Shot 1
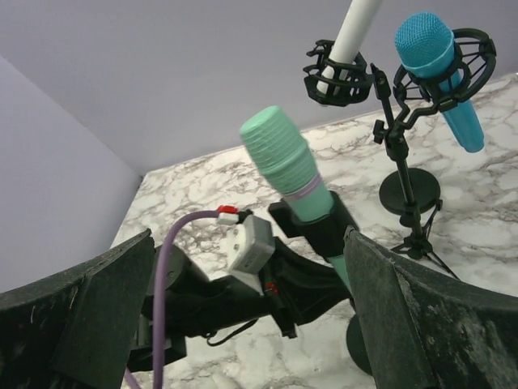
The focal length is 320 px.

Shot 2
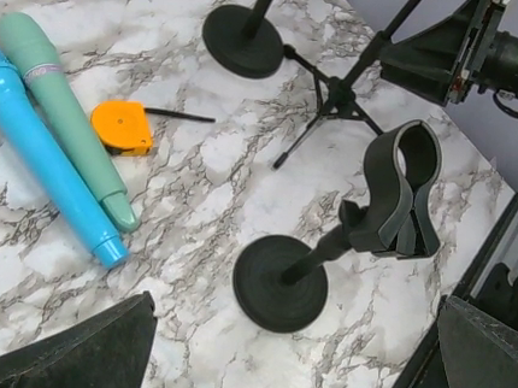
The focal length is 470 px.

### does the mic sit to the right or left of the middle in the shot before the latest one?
right

